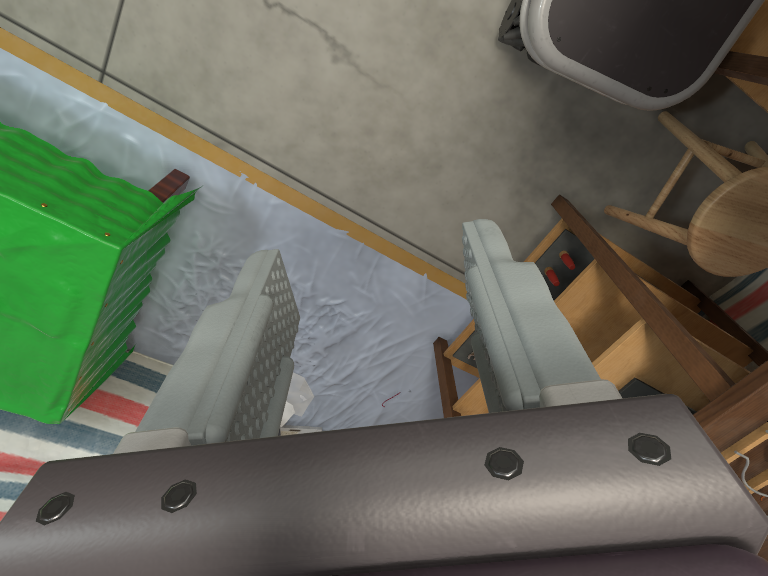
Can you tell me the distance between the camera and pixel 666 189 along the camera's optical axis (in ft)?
3.795

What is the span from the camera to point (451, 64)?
1136mm

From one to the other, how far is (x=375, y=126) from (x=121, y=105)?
0.647m

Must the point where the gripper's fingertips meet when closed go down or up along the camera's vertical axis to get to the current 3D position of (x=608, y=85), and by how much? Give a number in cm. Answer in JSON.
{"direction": "up", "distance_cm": 40.2}

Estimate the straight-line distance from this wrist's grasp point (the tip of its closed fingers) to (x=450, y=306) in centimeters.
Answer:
137.7

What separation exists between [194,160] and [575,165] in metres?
1.034

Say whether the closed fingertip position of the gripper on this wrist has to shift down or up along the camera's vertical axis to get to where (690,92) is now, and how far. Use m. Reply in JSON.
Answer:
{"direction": "up", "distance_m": 0.391}

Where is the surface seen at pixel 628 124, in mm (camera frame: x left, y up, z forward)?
(-636, 426, 1212)

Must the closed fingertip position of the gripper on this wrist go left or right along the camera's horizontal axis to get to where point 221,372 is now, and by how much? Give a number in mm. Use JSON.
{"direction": "left", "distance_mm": 32}

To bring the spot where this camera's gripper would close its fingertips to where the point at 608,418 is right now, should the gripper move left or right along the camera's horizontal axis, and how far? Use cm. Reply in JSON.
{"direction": "right", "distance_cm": 3.3}

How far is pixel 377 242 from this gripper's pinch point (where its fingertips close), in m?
1.243

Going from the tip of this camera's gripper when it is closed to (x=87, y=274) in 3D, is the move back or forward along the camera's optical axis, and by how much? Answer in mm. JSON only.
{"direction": "forward", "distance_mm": 775}

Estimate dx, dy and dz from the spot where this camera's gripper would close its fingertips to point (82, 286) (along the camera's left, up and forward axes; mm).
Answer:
(609, -2, 790)

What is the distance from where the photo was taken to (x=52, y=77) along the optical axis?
3.766ft

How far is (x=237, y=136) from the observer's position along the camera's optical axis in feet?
4.022

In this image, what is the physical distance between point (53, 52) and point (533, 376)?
144.5 cm

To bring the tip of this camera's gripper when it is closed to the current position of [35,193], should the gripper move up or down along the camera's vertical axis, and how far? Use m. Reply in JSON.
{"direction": "up", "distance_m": 0.174}

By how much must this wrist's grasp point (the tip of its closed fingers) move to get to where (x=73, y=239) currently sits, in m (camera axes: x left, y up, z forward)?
(0.588, 0.087, 0.732)

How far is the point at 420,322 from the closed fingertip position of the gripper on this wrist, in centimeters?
140.3

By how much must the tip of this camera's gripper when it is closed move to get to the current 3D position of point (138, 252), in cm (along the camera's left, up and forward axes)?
(53.4, 7.3, 86.5)
